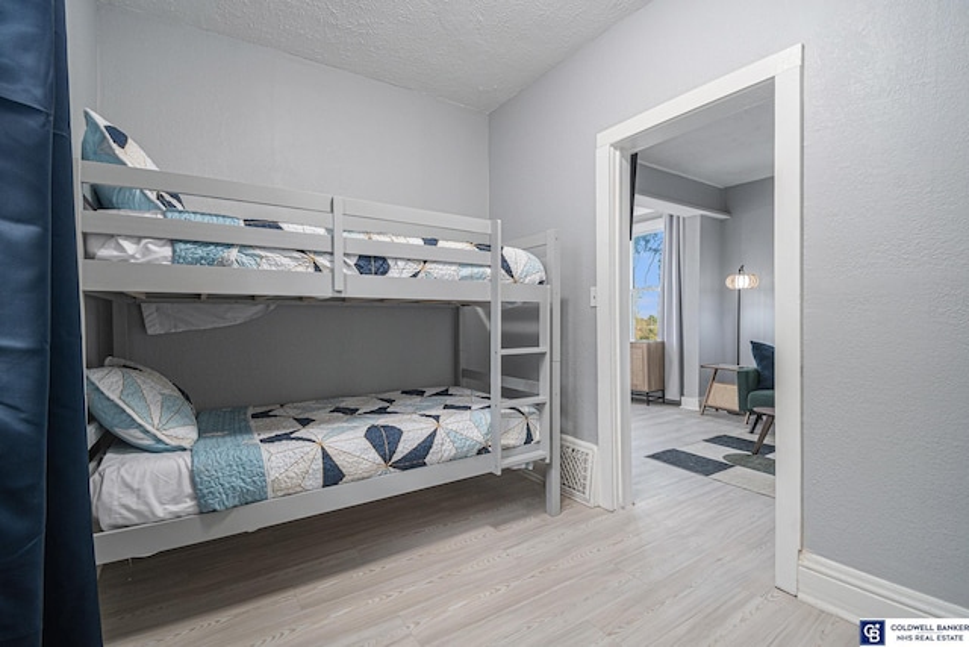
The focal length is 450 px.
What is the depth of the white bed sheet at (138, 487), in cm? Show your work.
Edges: (90, 488), (194, 489)
Real span: about 31.9 cm
Span in the image = sqrt((194 - 90)^2 + (489 - 488)^2) = 104 px
Distance from the camera = focal length * real span / span in the image = 450 * 31.9 / 104 = 138.0 cm
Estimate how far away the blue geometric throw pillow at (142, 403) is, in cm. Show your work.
Edges: (87, 408), (194, 409)
Real span: about 34.7 cm
Span in the image = sqrt((194 - 87)^2 + (409 - 408)^2) = 107 px
Distance from the camera = focal length * real span / span in the image = 450 * 34.7 / 107 = 145.9 cm
